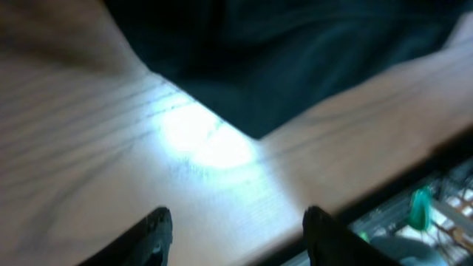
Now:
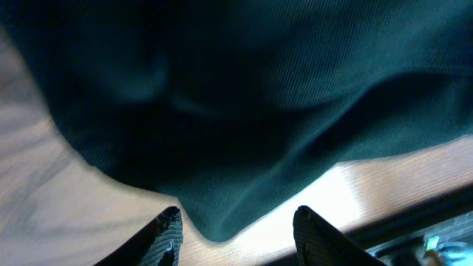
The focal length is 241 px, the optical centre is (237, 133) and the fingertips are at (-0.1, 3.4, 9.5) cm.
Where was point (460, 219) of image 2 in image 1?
[374, 213]
